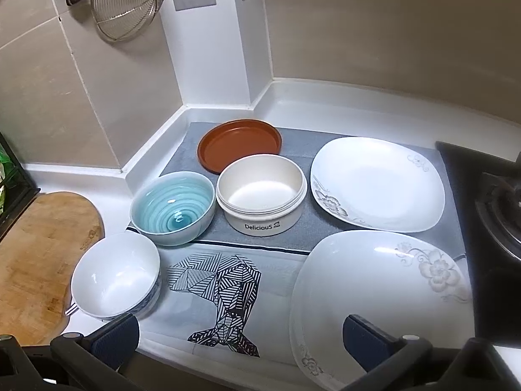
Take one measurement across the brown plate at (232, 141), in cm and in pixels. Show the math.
Physical size ≈ 14.0 cm
Edges: (197, 156), (276, 130)
Apparent size = sqrt((276 - 197)^2 + (156 - 130)^2) = 83 px
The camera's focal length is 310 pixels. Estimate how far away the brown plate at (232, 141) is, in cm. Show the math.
Depth = focal length * physical size / apparent size = 310 * 14.0 / 83 = 52.3 cm
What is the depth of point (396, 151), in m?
0.437
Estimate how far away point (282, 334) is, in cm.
29.7
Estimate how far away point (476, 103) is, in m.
0.450
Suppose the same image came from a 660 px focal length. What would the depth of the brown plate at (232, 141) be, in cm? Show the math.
Depth = focal length * physical size / apparent size = 660 * 14.0 / 83 = 111.3 cm
